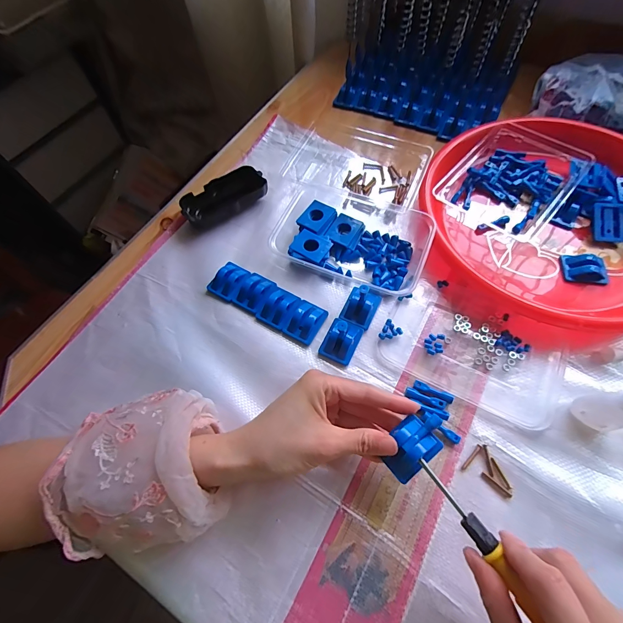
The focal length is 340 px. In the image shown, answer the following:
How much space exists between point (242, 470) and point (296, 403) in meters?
0.062

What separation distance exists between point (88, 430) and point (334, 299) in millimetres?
253

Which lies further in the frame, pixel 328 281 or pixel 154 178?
pixel 154 178

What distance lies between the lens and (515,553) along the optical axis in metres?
0.204

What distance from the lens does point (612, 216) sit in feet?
1.263

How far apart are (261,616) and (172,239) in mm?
390

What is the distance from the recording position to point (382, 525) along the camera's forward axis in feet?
0.899

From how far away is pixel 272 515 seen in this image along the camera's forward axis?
0.281m

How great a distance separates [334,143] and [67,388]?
459 millimetres

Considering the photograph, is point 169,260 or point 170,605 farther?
point 169,260

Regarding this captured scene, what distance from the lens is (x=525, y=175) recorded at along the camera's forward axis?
0.426m

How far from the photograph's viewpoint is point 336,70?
1.924ft

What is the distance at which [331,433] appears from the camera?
25.6cm

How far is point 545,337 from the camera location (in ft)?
1.111

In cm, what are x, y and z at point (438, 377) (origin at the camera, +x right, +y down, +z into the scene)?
(12.5, 6.5, 33.0)

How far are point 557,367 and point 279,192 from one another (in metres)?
0.378

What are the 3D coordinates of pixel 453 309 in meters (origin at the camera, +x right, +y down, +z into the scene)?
(0.154, -0.002, 0.364)

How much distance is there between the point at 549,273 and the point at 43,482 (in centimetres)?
49.6

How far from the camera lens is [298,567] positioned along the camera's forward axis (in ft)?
0.872

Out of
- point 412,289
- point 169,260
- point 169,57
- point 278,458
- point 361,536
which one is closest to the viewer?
point 278,458

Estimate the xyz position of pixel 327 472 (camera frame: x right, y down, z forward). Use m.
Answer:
(0.014, 0.142, 0.297)

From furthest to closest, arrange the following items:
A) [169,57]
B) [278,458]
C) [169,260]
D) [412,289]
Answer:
1. [169,57]
2. [169,260]
3. [412,289]
4. [278,458]
